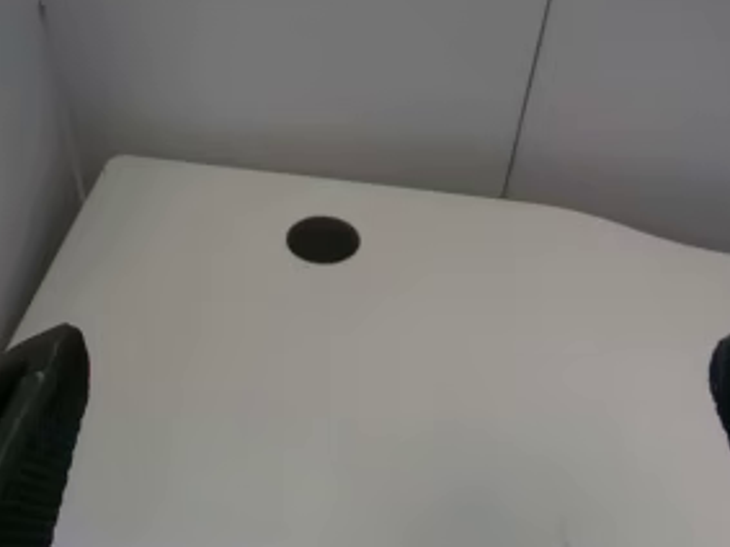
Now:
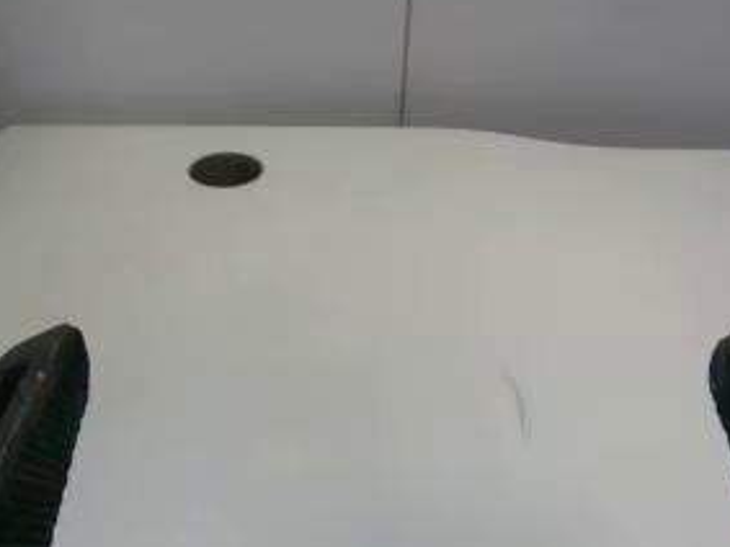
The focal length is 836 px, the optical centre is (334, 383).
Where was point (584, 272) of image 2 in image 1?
[661, 419]
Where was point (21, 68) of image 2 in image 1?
[136, 97]
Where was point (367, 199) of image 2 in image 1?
[458, 296]
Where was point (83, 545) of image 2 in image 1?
out of view
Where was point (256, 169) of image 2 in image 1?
[353, 243]
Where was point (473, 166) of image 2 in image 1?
[571, 262]
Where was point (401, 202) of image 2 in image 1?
[491, 303]
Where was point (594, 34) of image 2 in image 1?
[722, 130]
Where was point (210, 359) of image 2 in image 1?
[285, 485]
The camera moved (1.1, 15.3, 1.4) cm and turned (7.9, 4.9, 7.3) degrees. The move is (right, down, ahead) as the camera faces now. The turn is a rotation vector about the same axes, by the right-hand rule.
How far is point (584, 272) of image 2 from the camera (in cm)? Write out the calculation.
Same point in image 1: (661, 419)
Lens distortion: small
With the camera's turn undone = (661, 419) rotated by (-7.9, -4.9, -7.3) degrees = (594, 496)
Disparity in y = 496 − 272 = 224 px
Pixels from centre = 496 − 383 = 113 px
Depth = (focal length × move down − pixels from centre × move ahead) ÷ disparity = (836 × 15.3 − 113 × 1.4) ÷ 224 = (12790.8 − 158.2) ÷ 224 = 12632.6 ÷ 224 = 56.4 cm
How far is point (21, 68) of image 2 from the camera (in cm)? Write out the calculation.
Same point in image 1: (136, 97)
Lens distortion: small
With the camera's turn undone = (136, 97) rotated by (-7.9, -4.9, -7.3) degrees = (40, 246)
Disparity in y = 246 − 68 = 178 px
Pixels from centre = 246 − 383 = -137 px
Depth = (focal length × move down − pixels from centre × move ahead) ÷ disparity = (836 × 15.3 − (-137) × 1.4) ÷ 178 = (12790.8 − (-191.8)) ÷ 178 = 12982.6 ÷ 178 = 72.9 cm
